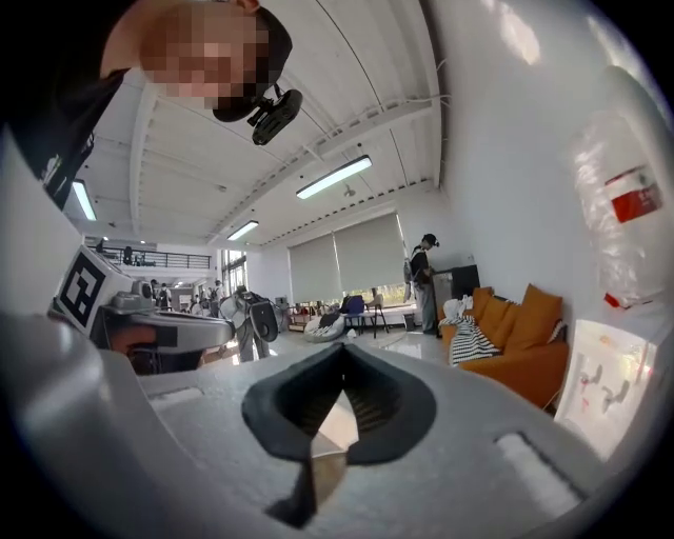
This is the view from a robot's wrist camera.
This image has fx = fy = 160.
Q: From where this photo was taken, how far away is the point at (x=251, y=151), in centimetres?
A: 166.1 centimetres
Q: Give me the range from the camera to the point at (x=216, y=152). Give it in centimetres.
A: 147.5 centimetres
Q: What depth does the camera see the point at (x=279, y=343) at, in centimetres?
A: 324.3 centimetres
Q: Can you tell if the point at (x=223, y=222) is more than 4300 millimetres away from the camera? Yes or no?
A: no
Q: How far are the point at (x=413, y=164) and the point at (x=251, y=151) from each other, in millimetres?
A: 2592 millimetres
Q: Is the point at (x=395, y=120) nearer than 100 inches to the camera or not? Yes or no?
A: yes
